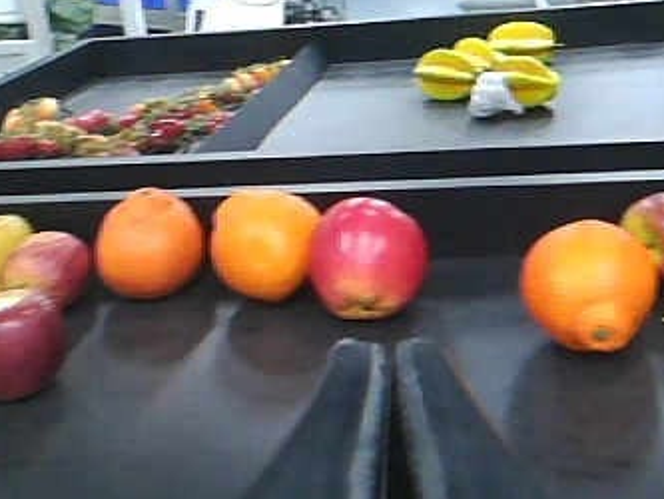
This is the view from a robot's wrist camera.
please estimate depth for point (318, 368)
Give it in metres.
0.736

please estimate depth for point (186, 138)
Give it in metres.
1.317

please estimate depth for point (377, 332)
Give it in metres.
0.774

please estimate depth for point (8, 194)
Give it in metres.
1.073

